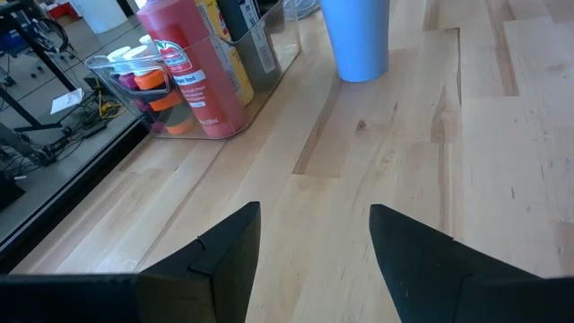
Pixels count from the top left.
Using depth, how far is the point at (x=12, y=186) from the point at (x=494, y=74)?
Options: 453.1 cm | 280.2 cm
280.2 cm

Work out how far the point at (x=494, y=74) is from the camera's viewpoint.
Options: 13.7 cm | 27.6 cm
27.6 cm

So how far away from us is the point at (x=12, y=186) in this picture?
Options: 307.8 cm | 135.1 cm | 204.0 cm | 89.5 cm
204.0 cm

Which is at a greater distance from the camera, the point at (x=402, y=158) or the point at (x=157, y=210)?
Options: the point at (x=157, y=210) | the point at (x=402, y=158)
the point at (x=157, y=210)

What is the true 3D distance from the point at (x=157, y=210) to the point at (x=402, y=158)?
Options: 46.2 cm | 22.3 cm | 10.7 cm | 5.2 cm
22.3 cm

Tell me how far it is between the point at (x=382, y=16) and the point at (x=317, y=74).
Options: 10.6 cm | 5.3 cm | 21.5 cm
10.6 cm

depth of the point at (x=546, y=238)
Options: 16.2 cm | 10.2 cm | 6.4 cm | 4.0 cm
16.2 cm

